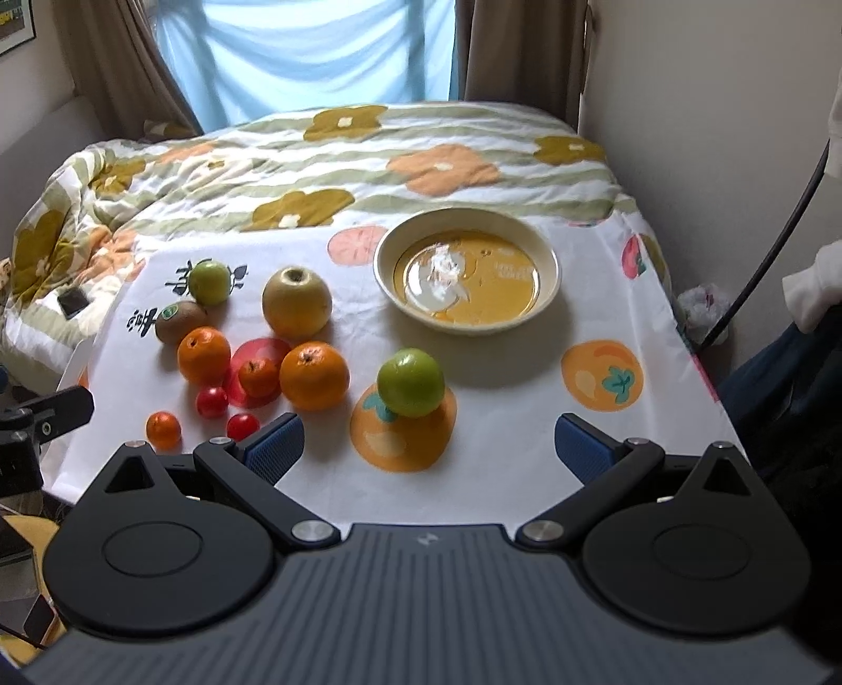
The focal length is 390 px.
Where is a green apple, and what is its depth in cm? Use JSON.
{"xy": [410, 381], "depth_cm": 29.9}
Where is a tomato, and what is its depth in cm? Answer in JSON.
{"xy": [211, 400], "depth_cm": 30.8}
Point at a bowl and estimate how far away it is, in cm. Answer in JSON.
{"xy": [437, 222], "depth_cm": 46.3}
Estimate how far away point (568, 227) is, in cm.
49.5
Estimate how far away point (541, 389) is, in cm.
33.9
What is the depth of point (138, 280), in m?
0.445
